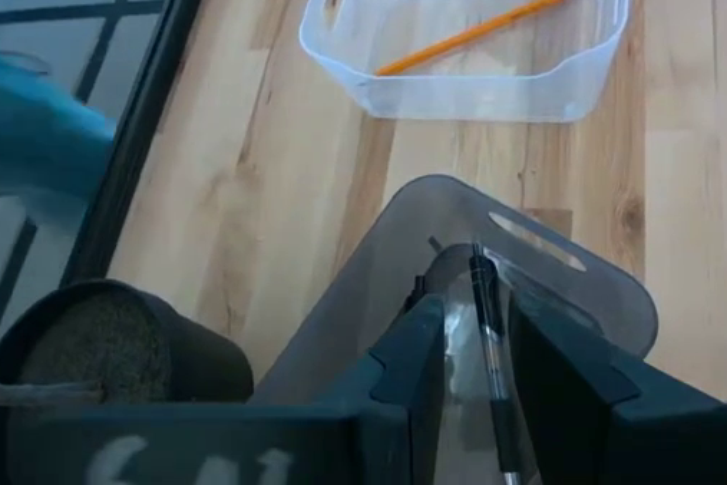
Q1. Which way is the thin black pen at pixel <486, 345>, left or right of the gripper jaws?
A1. right

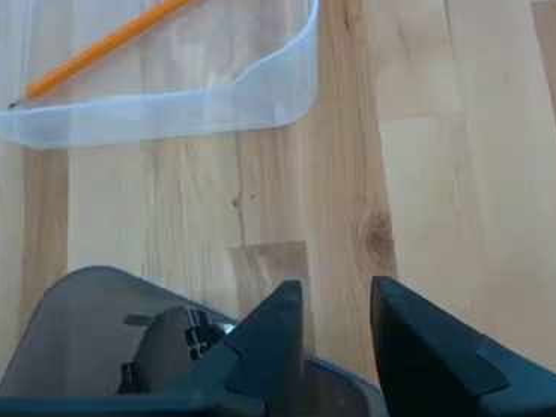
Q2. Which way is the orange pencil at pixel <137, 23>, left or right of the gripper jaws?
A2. left

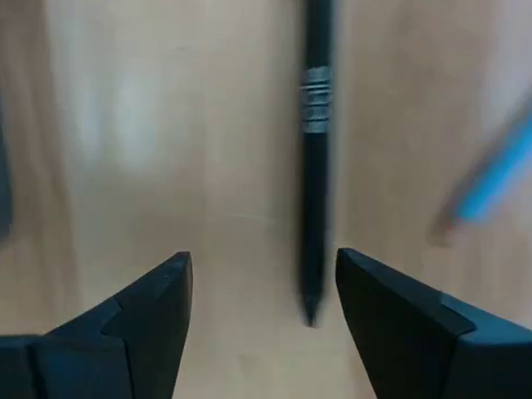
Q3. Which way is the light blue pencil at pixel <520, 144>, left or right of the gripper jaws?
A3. right

